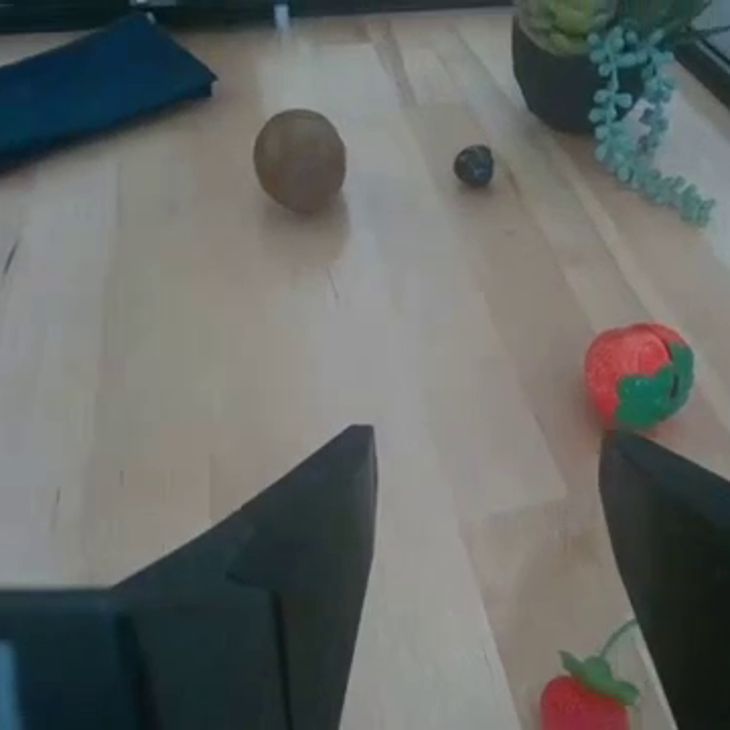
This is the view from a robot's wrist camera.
Hit the strawberry at pixel (641, 380) from its right side, as seen in the image: would it move toward the picture's middle? Yes.
Shifting the strawberry at pixel (641, 380) which way, left or right in the camera view, would widen the horizontal gap between it and the small dark berry at pixel (475, 163)? Right.
Compared with the small dark berry at pixel (475, 163), does the strawberry at pixel (641, 380) need the focus ring turned more toward minimum focus? Yes.
If a level laser beam moves upward across the image from its bottom, which of the small dark berry at pixel (475, 163) or the strawberry at pixel (641, 380) does it cross first? The strawberry.
